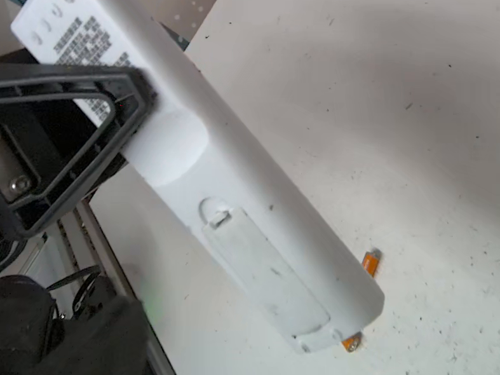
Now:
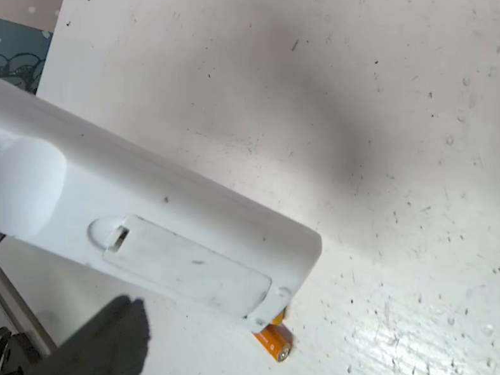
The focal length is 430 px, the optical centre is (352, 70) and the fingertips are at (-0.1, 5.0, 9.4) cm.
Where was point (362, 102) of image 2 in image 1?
[459, 164]
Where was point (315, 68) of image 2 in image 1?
[422, 128]
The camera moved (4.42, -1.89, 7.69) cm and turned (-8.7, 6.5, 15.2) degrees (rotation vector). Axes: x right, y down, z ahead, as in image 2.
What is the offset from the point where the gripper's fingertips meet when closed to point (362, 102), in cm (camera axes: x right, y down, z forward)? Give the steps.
Match in image 1: (459, 164)
Lens distortion: small
Corrected for the turn = (459, 164) rotated by (8.7, -6.5, -15.2) degrees = (419, 73)
Disparity in x = 419 - 362 = 57 px
Pixels from centre = 419 - 352 = 67 px
Depth = (focal length * move right - pixels from centre * move ahead) / disparity = (430 * 4.42 - 67 * 7.69) / 57 = (1900.6 - 515.23) / 57 = 1385.37 / 57 = 24.3 cm
Right of the camera = (x - centre x) * depth / focal length = (362 - 352) * 24.3 / 430 = 0.6 cm
Down from the camera = (y - centre y) * depth / focal length = (102 - 70) * 24.3 / 430 = 1.8 cm
From the fingertips = (right, down, depth) - fingertips = (0.6, 1.8, 24.3) - (-0.1, 5.0, 9.4) = (0.7, -3.2, 14.9) cm
Between the fingers? no
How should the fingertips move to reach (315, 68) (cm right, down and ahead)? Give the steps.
Match in image 1: (422, 128)
Lens distortion: small
Corrected for the turn = (422, 128) rotated by (8.7, -6.5, -15.2) degrees = (377, 49)
Disparity in x = 377 - 315 = 62 px
Pixels from centre = 377 - 352 = 25 px
Depth = (focal length * move right - pixels from centre * move ahead) / disparity = (430 * 4.42 - 25 * 7.69) / 62 = (1900.6 - 192.25) / 62 = 1708.35 / 62 = 27.6 cm
Right of the camera = (x - centre x) * depth / focal length = (315 - 352) * 27.6 / 430 = -2.4 cm
Down from the camera = (y - centre y) * depth / focal length = (68 - 70) * 27.6 / 430 = -0.1 cm
From the fingertips = (right, down, depth) - fingertips = (-2.4, -0.1, 27.6) - (-0.1, 5.0, 9.4) = (-2.3, -5.1, 18.2) cm
Between the fingers? no
